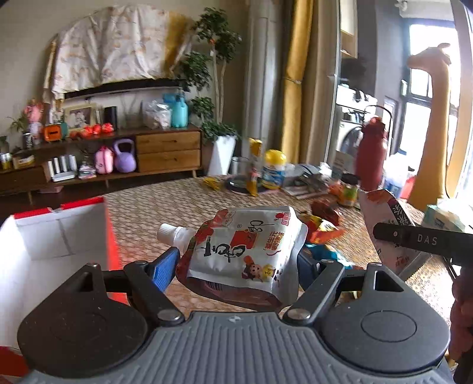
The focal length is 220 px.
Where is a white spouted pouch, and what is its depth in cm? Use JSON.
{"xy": [242, 250], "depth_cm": 12.2}
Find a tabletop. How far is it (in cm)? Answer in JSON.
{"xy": [165, 206], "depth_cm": 51.9}
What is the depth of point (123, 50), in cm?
125.5
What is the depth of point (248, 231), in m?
0.130
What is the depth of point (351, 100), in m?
1.589
